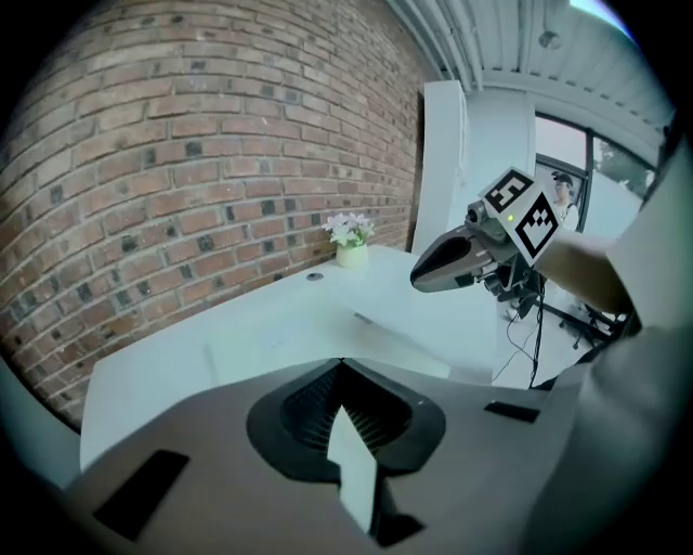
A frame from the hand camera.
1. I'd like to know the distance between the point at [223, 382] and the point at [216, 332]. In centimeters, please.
Approx. 14.2 centimeters
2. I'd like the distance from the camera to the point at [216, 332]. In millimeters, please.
Approx. 311 millimeters
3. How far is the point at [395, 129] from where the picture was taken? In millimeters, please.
Approx. 742 millimeters
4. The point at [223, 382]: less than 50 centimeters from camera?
Yep
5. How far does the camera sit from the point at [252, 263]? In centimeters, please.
Approx. 46.7 centimeters
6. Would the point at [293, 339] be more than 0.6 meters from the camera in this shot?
Nope
